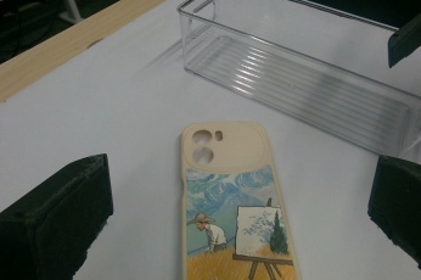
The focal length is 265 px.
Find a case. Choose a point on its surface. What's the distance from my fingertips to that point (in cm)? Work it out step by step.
Where the fingertips would meet: pixel (238, 163), depth ~ 11.4 cm
Case: pixel (233, 206), depth ~ 20.5 cm
Ahead = object depth - fingertip depth = 20.5 - 11.4 = 9.1 cm
Right of the fingertips ~ 0.3 cm
Down from the fingertips ~ 3.9 cm
Straight-line distance = sqrt(ahead**2 + right**2 + down**2) = sqrt(9.1**2 + 0.3**2 + 3.9**2) = 9.9 cm
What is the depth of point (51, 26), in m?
1.55
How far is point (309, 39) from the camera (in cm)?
36.9
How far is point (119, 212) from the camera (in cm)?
21.2
